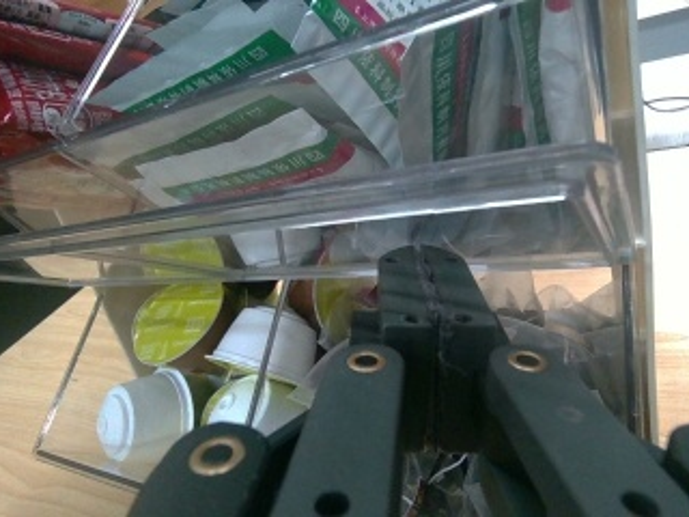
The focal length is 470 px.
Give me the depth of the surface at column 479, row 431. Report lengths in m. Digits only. 0.078
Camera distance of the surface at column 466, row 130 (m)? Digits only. 0.114
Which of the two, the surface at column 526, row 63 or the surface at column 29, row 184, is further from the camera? surface at column 29, row 184
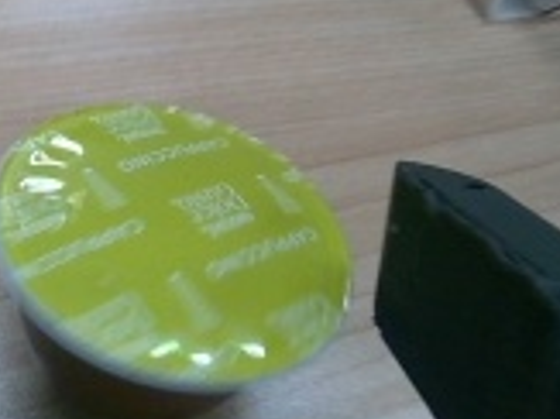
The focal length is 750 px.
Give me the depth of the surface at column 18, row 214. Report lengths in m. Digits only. 0.099
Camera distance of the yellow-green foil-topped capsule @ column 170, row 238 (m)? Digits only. 0.102
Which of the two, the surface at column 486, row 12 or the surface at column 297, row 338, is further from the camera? surface at column 486, row 12
